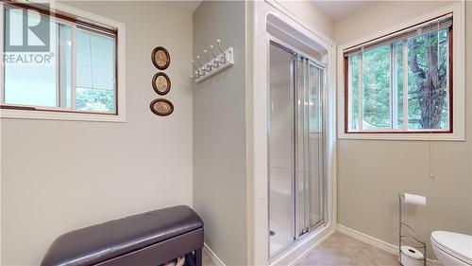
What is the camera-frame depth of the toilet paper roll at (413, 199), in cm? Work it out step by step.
Edges: (404, 197), (426, 201)
True span across the line of sight: about 19.4 cm
Span in pixels = sqrt((426 - 404)^2 + (201 - 197)^2) = 22 px
Focal length: about 180 px
Depth = focal length * true span / span in pixels = 180 * 19.4 / 22 = 158.7 cm
